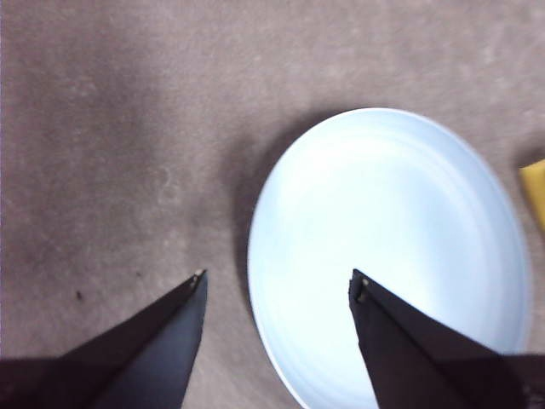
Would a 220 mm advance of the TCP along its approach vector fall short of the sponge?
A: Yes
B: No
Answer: B
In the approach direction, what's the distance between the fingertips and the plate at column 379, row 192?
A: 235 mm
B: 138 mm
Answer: B
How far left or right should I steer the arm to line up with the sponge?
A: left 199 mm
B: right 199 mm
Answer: B
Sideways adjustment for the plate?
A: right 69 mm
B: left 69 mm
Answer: A
